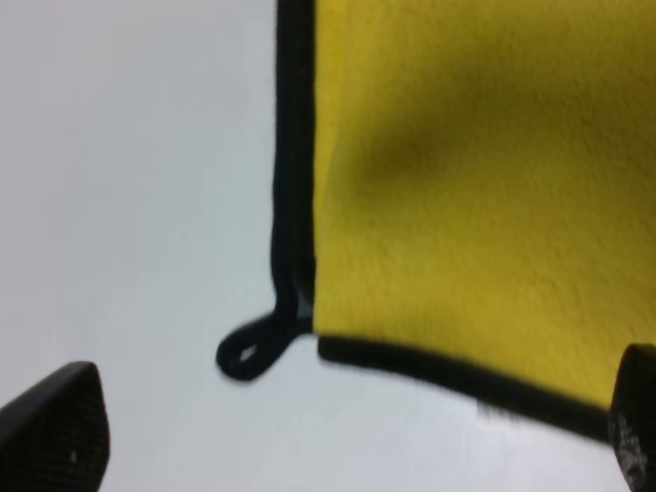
the surface at (x=212, y=424) to the surface at (x=129, y=216) dist	0.084 m.
distance from camera to the surface at (x=203, y=85)	0.212 m.
the surface at (x=286, y=328) observed depth	0.211 m.
distance camera to the surface at (x=129, y=216)	0.234 m.
